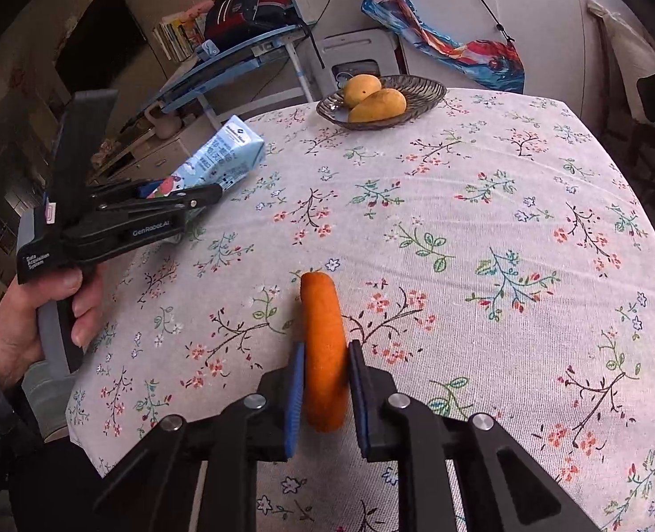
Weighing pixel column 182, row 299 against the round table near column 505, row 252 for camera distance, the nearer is the round table near column 505, row 252.
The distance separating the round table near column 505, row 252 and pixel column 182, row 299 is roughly 22.0 cm.
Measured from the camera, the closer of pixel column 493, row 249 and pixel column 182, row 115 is pixel column 493, row 249.
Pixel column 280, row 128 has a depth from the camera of 32.3 cm.
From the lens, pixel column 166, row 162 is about 138.3 cm away.
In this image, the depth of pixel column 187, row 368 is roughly 14.7 cm.
